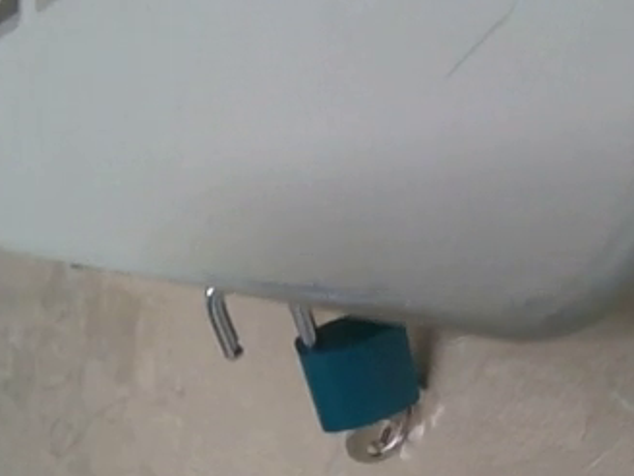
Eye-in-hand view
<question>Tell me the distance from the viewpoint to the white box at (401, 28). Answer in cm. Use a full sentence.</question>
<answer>The distance between the camera and the white box at (401, 28) comes out to 6.5cm.</answer>
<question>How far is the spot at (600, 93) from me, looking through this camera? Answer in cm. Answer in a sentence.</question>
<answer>The estimated depth of the spot at (600, 93) from the camera is 4.9cm.</answer>
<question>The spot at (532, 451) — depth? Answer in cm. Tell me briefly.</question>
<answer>From the lens, the spot at (532, 451) is about 15.1cm away.</answer>
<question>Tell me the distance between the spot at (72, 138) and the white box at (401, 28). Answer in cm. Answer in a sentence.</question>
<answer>The Euclidean distance from the spot at (72, 138) to the white box at (401, 28) measures 8.5cm.</answer>
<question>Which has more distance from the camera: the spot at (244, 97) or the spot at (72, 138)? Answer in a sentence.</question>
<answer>Between the spot at (244, 97) and the spot at (72, 138), the one that lies farther from the camera is the spot at (72, 138).</answer>
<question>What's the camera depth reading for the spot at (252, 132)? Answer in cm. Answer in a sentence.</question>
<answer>The z-distance from the camera to the spot at (252, 132) is 8.5cm.</answer>
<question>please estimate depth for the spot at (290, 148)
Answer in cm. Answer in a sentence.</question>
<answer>The estimated depth of the spot at (290, 148) from the camera is 7.9cm.</answer>
